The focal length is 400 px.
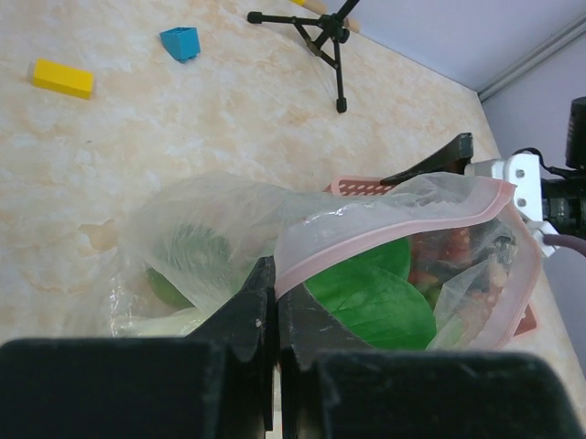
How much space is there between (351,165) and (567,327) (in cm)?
56.1

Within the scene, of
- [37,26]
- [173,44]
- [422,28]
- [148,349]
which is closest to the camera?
[148,349]

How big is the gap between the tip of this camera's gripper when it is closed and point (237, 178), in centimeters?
31.0

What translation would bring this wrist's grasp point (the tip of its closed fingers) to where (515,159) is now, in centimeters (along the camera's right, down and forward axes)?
(16.2, -6.1, 13.3)

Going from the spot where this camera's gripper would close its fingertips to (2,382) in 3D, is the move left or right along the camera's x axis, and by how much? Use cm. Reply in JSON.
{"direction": "left", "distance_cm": 1.7}

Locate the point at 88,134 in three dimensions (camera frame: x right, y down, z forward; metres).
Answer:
(-0.198, -0.082, 0.372)

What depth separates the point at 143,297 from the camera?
34.0 cm

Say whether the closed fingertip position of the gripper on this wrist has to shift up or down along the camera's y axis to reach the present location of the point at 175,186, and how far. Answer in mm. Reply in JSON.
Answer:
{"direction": "up", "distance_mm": 54}

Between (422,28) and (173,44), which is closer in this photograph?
(173,44)

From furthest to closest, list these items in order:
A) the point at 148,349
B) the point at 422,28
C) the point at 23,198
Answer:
the point at 422,28 > the point at 23,198 > the point at 148,349

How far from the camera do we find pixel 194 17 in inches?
20.40

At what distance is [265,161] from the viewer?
486mm

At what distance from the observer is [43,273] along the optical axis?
30.6 centimetres

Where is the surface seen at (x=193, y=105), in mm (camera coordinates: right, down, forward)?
(-117, -134, 459)

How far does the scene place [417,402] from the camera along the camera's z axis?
3.2 centimetres

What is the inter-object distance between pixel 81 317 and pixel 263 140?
0.292 metres

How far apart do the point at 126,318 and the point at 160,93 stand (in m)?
0.253

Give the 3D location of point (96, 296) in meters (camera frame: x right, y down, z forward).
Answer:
(-0.164, 0.064, 0.321)

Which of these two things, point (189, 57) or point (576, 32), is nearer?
point (189, 57)

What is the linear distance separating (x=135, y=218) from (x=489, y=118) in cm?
89.4

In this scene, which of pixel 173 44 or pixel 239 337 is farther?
pixel 173 44

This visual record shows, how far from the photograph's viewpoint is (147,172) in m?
0.392

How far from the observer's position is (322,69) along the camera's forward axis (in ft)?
2.080

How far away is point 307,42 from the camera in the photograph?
0.611 meters

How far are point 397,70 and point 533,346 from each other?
1.766 feet

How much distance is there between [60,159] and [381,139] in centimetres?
46.5

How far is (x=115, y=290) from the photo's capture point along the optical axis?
33.1 centimetres
